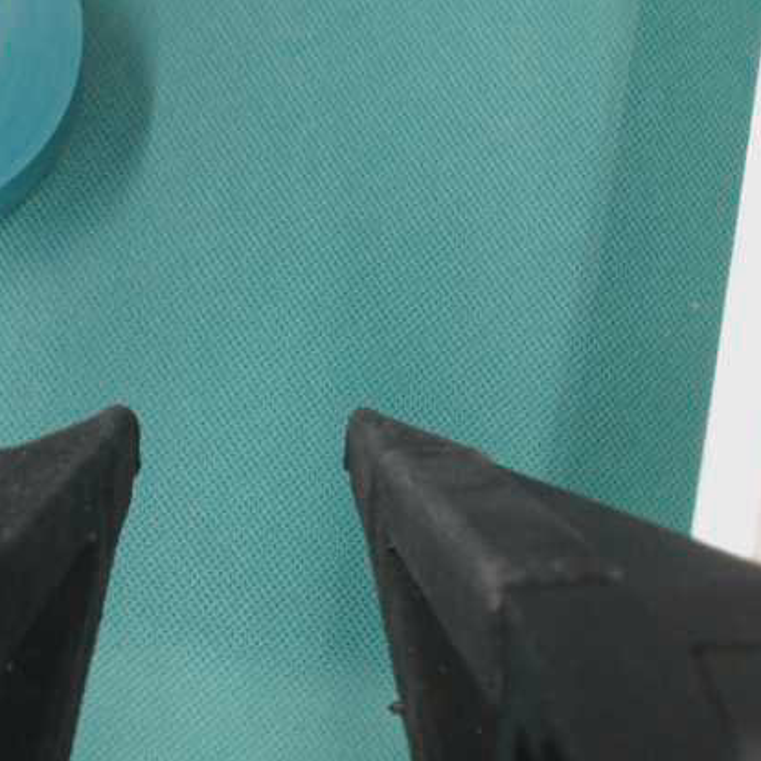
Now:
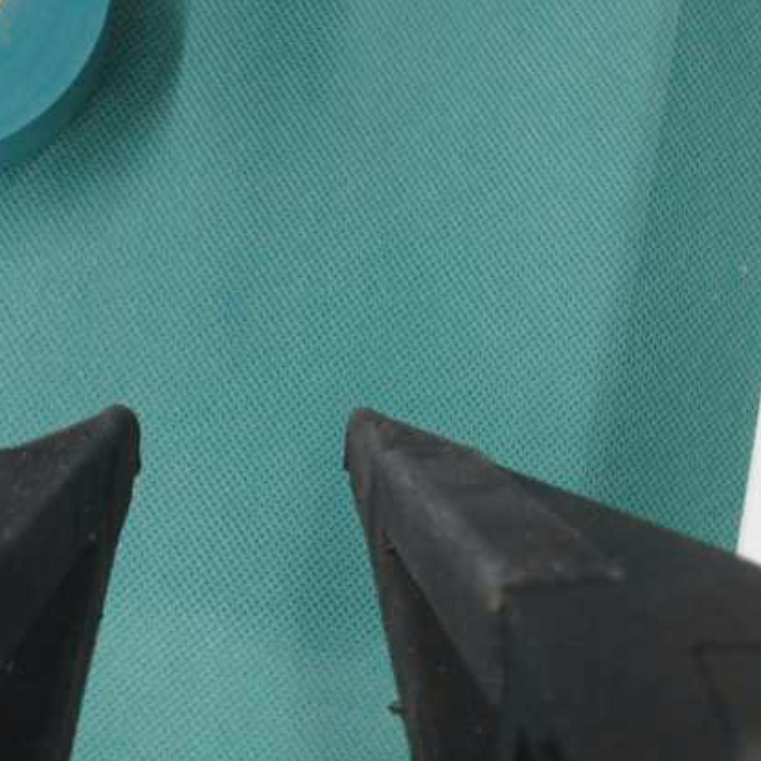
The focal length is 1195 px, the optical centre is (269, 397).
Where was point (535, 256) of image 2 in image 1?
[494, 297]
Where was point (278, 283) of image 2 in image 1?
[247, 328]
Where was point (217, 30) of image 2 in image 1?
[186, 84]
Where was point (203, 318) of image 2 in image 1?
[175, 363]
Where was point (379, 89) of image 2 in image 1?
[342, 138]
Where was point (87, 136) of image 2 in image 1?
[62, 190]
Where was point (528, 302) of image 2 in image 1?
[488, 341]
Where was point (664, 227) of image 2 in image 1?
[617, 266]
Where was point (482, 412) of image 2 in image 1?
hidden
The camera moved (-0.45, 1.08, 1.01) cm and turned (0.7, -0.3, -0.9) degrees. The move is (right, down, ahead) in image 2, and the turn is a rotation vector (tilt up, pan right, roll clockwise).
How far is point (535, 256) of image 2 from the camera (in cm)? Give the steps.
Match in image 1: (494, 297)
Lens distortion: small
With the camera's turn undone = (494, 297) rotated by (-0.7, 0.3, 0.9) degrees = (502, 315)
Parallax in y = 315 - 256 = 59 px
Pixels from centre = 315 - 397 = -82 px
Depth = (focal length * move down - pixels from centre * move ahead) / parallax = (1195 * 1.08 - (-82) * 1.01) / 59 = (1290.6 - (-82.82)) / 59 = 1373.42 / 59 = 23.3 cm
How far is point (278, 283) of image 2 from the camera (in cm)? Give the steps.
Match in image 1: (247, 328)
Lens distortion: small
With the camera's turn undone = (247, 328) rotated by (-0.7, 0.3, 0.9) degrees = (254, 342)
Parallax in y = 342 - 283 = 59 px
Pixels from centre = 342 - 397 = -55 px
Depth = (focal length * move down - pixels from centre * move ahead) / parallax = (1195 * 1.08 - (-55) * 1.01) / 59 = (1290.6 - (-55.55)) / 59 = 1346.15 / 59 = 22.8 cm
